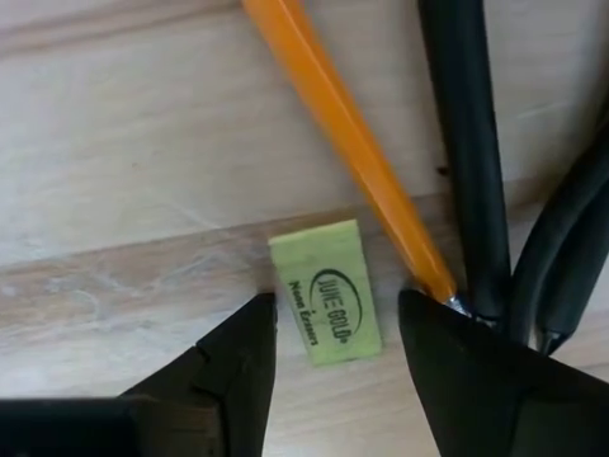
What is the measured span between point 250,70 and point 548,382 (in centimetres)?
6.9

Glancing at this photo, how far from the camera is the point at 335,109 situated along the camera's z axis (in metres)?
0.074

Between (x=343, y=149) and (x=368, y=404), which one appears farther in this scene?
(x=368, y=404)

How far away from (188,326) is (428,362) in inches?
2.38

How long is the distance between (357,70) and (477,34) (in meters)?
0.020

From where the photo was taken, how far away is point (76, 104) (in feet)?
0.245

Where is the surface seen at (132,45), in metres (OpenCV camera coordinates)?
(-0.030, -0.031, 0.070)

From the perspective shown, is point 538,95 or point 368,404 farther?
point 368,404

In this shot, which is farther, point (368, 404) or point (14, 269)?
point (368, 404)

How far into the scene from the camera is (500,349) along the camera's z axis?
0.071 metres

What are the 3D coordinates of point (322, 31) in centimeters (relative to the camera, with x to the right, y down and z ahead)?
(0.3, -3.4, 7.0)

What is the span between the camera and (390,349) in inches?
4.60

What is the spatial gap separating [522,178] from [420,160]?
0.023 meters

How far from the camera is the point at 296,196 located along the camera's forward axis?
0.088m

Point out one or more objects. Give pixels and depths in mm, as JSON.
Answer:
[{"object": "small yellow-green eraser", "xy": [327, 305], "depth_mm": 98}, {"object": "orange pencil", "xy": [347, 140], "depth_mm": 77}]

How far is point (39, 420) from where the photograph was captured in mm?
35

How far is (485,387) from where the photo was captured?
6.7 centimetres

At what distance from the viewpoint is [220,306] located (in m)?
0.104
